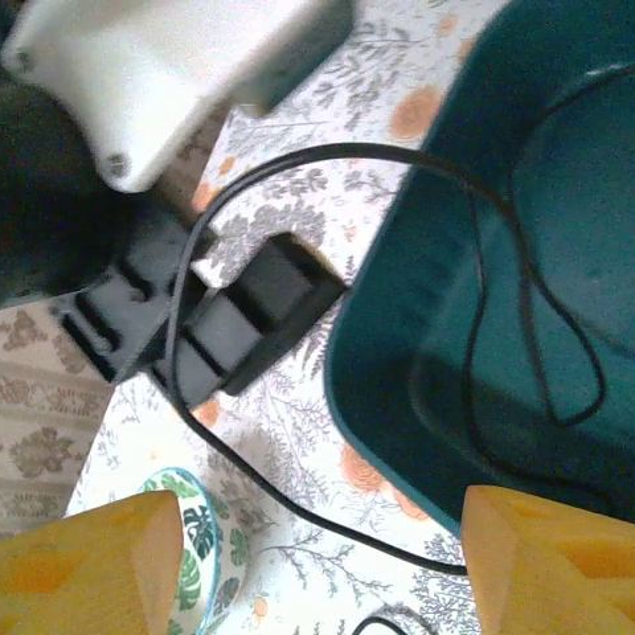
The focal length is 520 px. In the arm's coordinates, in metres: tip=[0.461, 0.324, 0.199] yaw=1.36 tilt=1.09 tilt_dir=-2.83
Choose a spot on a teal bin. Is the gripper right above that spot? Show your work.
Teal bin: at (622, 181)
Spot straight below the gripper: (620, 534)
Gap right in the image ≈ 0.041 m
Gap up in the image ≈ 0.156 m
Image right, in the arm's axes = (cos(yaw), sin(yaw)) = (cos(1.36), sin(1.36)) = (0.209, 0.978)
Image up, in the arm's axes = (-sin(yaw), cos(yaw)) = (-0.978, 0.209)
Move = gap right * image right + gap up * image up = 0.041 * (0.209, 0.978) + 0.156 * (-0.978, 0.209) = (-0.144, 0.073) m
Goal = tip + move = (0.461, 0.324) + (-0.144, 0.073) = (0.317, 0.397) m
Length of the move = sqrt((-0.144)^2 + 0.073^2) = 0.161 m
Lined up (within 0.02 m)? 0.161 >= 0.02, so no
